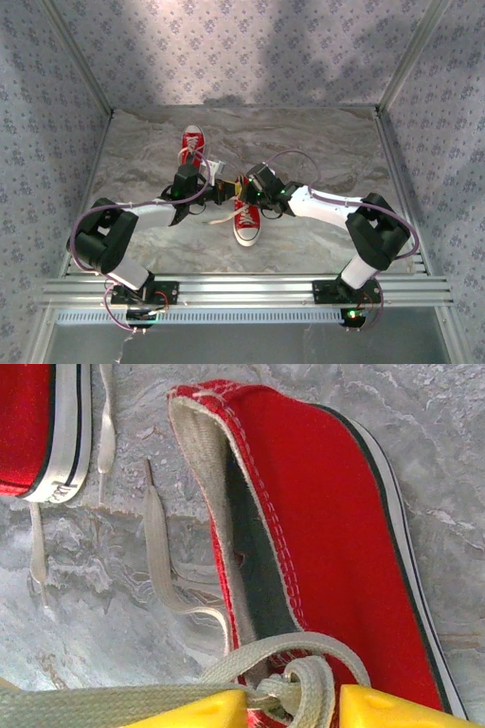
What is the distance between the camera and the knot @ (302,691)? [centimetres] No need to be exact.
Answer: 10
